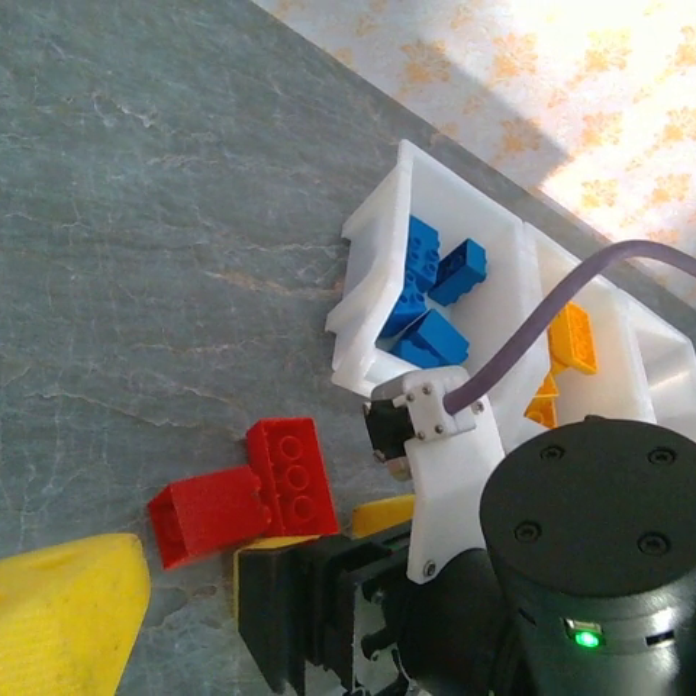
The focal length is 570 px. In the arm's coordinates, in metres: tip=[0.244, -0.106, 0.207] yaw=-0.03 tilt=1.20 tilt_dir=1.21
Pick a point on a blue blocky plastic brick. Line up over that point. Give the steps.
Blue blocky plastic brick: pixel (461, 268)
Spot straight below the gripper: (98, 674)
Error right in the image: about 0.163 m
Error up in the image: about 0.277 m
Image right, in the arm's axes = (cos(yaw), sin(yaw)) = (cos(-0.03), sin(-0.03)) = (1.000, -0.030)
Image up, in the arm's axes = (-sin(yaw), cos(yaw)) = (0.030, 1.000)
Move = error right * image right + error up * image up = 0.163 * (1.000, -0.030) + 0.277 * (0.030, 1.000) = (0.171, 0.272) m
Goal = tip + move = (0.244, -0.106) + (0.171, 0.272) = (0.415, 0.166) m
Distance to move = sqrt(0.171^2 + 0.272^2) = 0.321 m
Already lined up (within 0.02 m)? 0.321 >= 0.02, so no
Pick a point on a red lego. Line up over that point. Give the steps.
Red lego: pixel (208, 514)
Spot straight below the gripper: (98, 674)
Error right in the image: about 0.018 m
Error up in the image: about 0.059 m
Image right, in the arm's axes = (cos(yaw), sin(yaw)) = (cos(-0.03), sin(-0.03)) = (1.000, -0.030)
Image up, in the arm's axes = (-sin(yaw), cos(yaw)) = (0.030, 1.000)
Move = error right * image right + error up * image up = 0.018 * (1.000, -0.030) + 0.059 * (0.030, 1.000) = (0.020, 0.058) m
Goal = tip + move = (0.244, -0.106) + (0.020, 0.058) = (0.264, -0.048) m
Distance to move = sqrt(0.020^2 + 0.058^2) = 0.061 m
Already lined up (within 0.02 m)? 0.061 >= 0.02, so no
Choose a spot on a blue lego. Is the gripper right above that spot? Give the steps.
Blue lego: pixel (429, 344)
Spot straight below the gripper: (98, 674)
Error right in the image: about 0.140 m
Error up in the image: about 0.202 m
Image right, in the arm's axes = (cos(yaw), sin(yaw)) = (cos(-0.03), sin(-0.03)) = (1.000, -0.030)
Image up, in the arm's axes = (-sin(yaw), cos(yaw)) = (0.030, 1.000)
Move = error right * image right + error up * image up = 0.140 * (1.000, -0.030) + 0.202 * (0.030, 1.000) = (0.146, 0.198) m
Goal = tip + move = (0.244, -0.106) + (0.146, 0.198) = (0.390, 0.092) m
Distance to move = sqrt(0.146^2 + 0.198^2) = 0.246 m
Lined up (within 0.02 m)? 0.246 >= 0.02, so no
